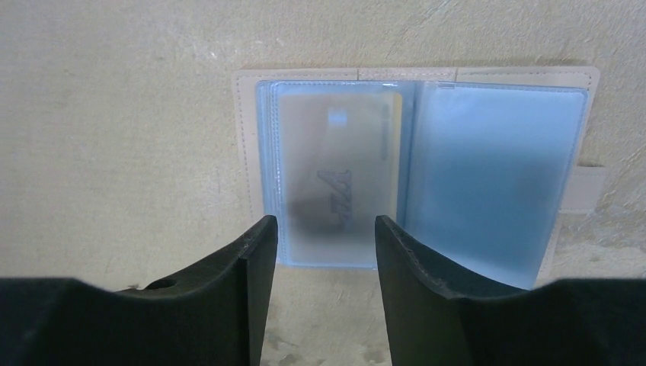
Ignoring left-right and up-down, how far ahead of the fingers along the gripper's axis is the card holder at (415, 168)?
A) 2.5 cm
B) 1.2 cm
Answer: A
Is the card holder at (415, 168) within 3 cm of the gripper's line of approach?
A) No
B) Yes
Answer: A
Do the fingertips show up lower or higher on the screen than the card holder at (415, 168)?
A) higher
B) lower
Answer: B
